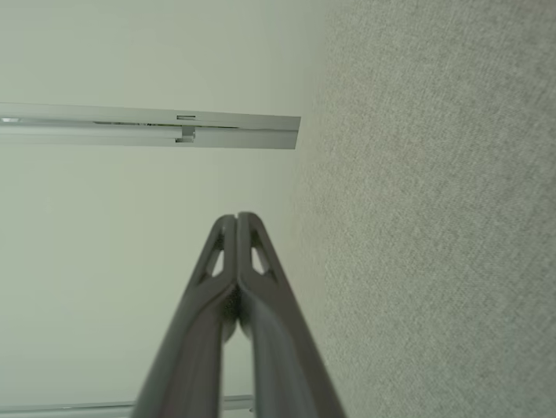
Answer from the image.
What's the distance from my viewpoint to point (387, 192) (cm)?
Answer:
24.1 centimetres
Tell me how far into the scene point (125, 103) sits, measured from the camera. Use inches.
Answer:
25.1 inches
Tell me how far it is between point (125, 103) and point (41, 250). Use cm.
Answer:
36.7 centimetres
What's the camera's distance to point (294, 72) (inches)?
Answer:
27.4 inches
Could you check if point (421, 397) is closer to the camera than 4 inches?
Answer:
no
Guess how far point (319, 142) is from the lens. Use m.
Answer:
0.355 metres
